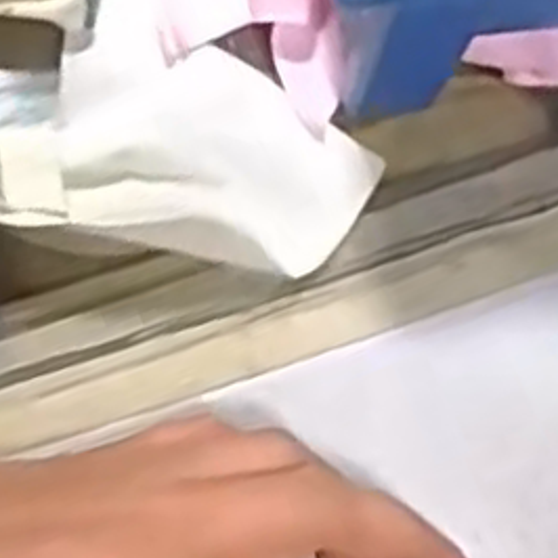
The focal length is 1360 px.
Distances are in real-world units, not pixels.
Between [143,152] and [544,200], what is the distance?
0.346 ft

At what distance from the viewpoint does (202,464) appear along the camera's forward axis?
302 mm

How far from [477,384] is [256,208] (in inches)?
2.78

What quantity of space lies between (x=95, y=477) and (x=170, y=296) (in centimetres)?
6.3

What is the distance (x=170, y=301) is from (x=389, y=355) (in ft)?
0.185

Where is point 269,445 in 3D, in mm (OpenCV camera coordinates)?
(-2, 37, 306)

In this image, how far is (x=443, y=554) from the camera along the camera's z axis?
31.9cm

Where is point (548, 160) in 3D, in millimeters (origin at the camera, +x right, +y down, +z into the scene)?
(71, -31, 368)

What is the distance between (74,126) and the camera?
348 mm

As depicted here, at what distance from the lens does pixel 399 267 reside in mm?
353

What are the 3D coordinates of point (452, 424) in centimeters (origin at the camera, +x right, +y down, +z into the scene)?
(4.2, 3.6, 34.4)

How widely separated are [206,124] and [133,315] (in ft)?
0.178

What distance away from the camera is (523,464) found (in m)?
0.344

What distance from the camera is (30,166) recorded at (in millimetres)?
342

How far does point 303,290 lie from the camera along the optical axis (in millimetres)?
348

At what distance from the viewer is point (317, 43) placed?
367 mm

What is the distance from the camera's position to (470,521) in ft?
1.111

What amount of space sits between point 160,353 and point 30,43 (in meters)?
0.091
